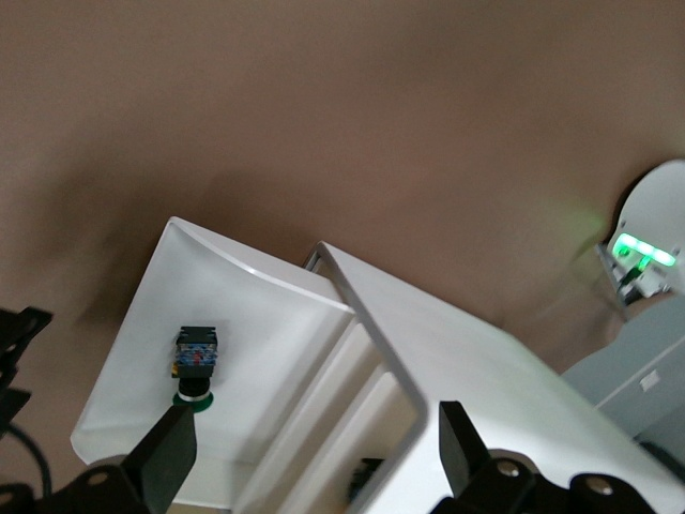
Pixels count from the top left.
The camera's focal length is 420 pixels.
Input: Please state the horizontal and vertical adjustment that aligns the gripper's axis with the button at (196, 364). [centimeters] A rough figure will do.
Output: left by 13 cm and down by 7 cm
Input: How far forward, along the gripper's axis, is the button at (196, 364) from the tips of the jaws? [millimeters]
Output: 220 mm
